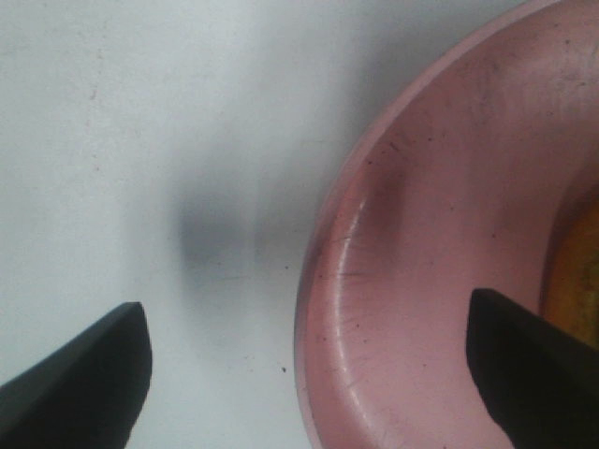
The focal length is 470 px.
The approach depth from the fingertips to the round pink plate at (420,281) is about 0.04 m.
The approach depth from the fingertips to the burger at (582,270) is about 0.03 m.
